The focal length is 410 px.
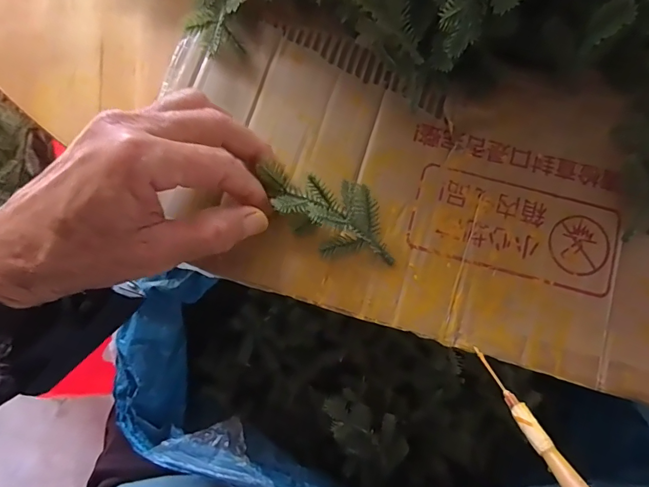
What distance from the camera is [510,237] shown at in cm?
24.1

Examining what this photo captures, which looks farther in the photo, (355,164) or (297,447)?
(297,447)

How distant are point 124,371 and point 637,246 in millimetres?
374

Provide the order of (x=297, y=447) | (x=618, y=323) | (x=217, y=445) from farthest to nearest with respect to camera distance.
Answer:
(x=297, y=447)
(x=217, y=445)
(x=618, y=323)

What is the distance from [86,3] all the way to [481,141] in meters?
0.285

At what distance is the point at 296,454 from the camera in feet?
1.250

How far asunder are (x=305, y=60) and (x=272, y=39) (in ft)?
0.088

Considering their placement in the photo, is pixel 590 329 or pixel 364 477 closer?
pixel 590 329

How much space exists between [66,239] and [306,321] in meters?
0.242

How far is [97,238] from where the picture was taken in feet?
0.613

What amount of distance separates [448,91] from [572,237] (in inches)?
4.65

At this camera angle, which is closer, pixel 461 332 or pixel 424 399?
pixel 461 332

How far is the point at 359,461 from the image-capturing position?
0.364 metres

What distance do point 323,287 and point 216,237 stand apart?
71 mm

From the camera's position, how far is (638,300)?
0.749ft

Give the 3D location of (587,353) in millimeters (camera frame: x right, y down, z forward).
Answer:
(150, 63, 226)

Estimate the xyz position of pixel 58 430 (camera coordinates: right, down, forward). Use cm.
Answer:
(-59.2, 41.7, 96.0)

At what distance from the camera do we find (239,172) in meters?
0.214

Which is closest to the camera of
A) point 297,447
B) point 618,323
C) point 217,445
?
point 618,323

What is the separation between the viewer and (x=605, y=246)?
235 millimetres

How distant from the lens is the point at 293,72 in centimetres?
27.0

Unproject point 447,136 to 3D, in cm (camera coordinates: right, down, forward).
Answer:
(7.8, -6.7, 25.4)

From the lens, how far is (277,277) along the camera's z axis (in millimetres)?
246
